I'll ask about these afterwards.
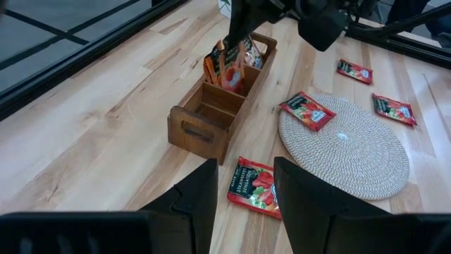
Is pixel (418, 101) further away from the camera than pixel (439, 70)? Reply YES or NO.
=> NO.
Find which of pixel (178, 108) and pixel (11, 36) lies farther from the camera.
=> That's pixel (11, 36).
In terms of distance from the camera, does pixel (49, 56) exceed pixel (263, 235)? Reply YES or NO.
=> YES.
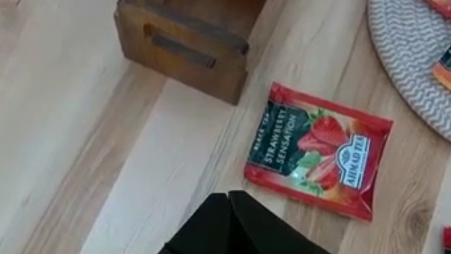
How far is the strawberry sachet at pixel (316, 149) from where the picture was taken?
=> Somewhere near 25.5cm.
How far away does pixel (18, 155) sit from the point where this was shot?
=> Roughly 24.4cm.
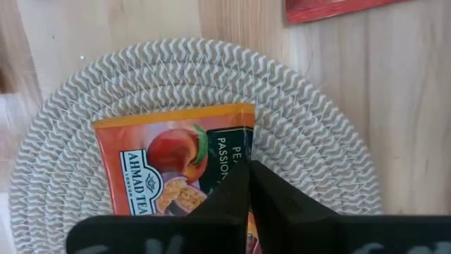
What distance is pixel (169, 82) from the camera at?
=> 10.6cm, roughly.
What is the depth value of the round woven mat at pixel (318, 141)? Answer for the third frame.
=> It's about 10.8cm away.
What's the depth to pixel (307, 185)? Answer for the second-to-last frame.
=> Maybe 24.9cm.
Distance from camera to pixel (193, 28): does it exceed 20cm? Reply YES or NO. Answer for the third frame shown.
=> NO.
